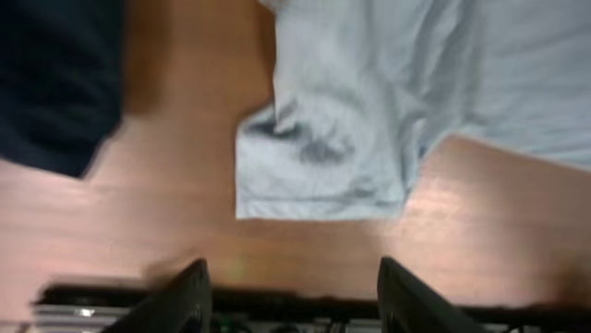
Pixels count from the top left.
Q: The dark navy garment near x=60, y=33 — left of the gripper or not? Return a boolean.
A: True
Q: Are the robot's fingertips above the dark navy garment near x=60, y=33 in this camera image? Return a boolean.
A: False.
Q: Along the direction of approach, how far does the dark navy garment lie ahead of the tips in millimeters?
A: 120mm.
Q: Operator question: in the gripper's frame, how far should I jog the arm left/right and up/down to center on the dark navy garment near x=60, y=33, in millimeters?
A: Left by 138mm, up by 66mm.
